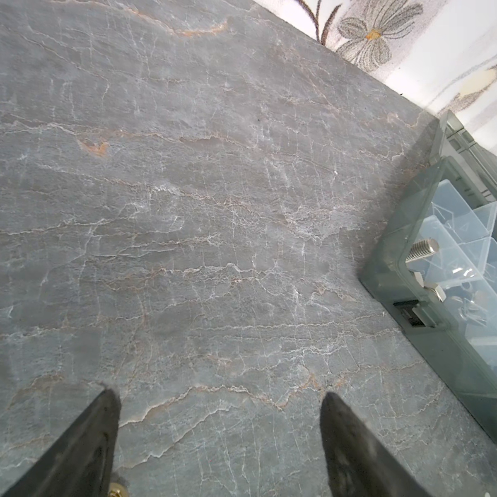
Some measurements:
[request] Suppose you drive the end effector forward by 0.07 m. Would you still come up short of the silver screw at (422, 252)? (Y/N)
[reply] Y
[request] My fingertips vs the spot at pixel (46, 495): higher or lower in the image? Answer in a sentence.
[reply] The fingertips are higher in the image.
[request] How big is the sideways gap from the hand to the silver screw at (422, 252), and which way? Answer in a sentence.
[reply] To line the gripper up with the silver screw at (422, 252), it needs to move 0.183 m right.
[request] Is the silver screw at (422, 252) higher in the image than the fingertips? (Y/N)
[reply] Y.
